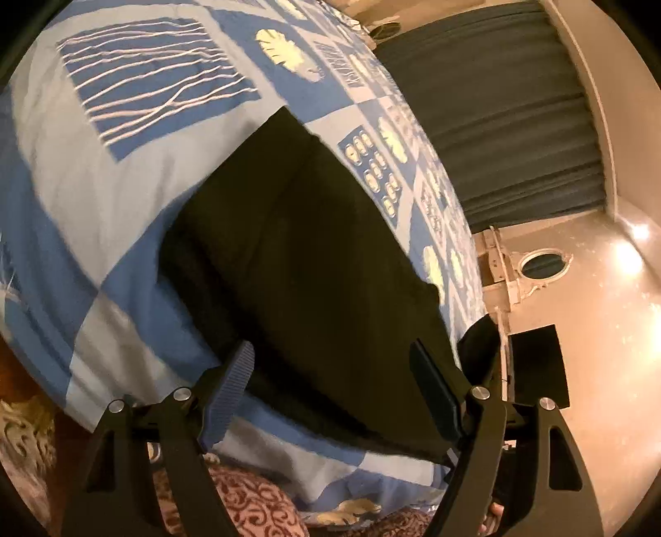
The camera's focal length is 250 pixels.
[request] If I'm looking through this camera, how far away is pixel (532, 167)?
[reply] 215.0 cm
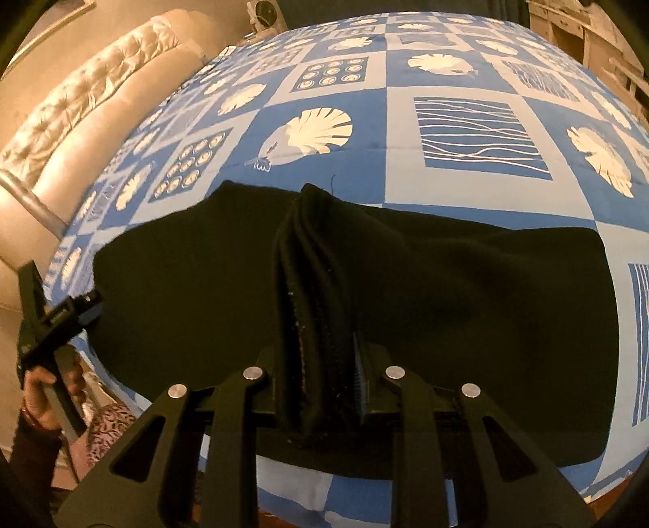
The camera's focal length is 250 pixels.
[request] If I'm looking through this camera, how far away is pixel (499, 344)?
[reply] 11.3 cm
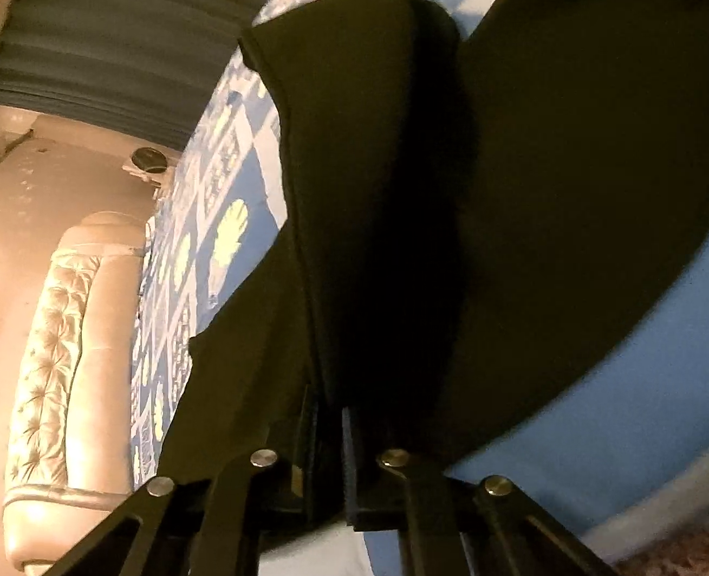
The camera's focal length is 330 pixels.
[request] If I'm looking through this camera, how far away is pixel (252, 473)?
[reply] 6.6 cm
